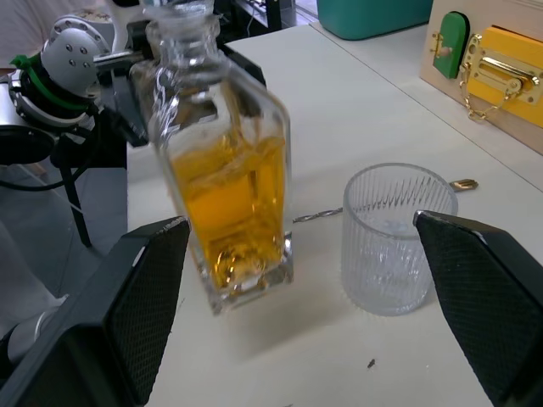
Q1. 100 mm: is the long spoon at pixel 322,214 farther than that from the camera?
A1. yes

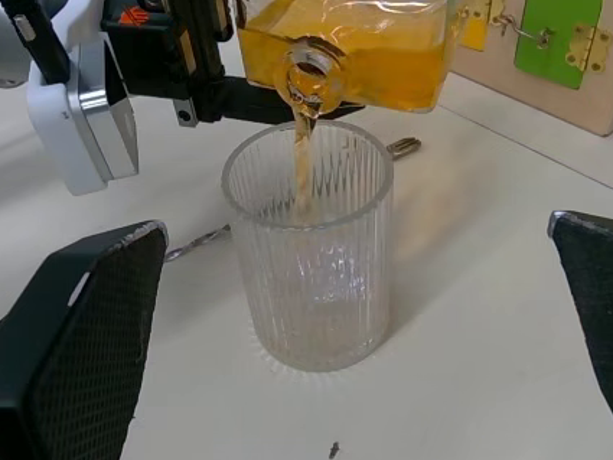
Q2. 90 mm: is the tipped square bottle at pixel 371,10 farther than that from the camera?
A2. yes

